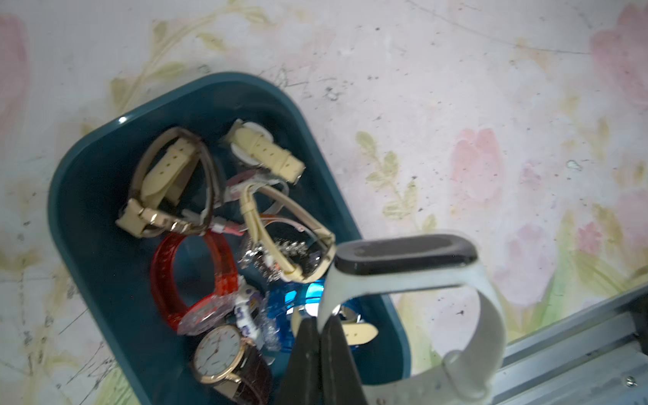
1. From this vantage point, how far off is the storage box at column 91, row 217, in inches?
6.7 in
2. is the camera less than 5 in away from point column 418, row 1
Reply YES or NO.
NO
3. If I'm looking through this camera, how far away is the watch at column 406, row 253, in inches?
3.3 in
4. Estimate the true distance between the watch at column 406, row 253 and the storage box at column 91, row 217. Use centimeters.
20.1 cm
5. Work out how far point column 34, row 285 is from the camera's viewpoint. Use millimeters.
209 mm
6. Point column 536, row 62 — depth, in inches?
9.8 in
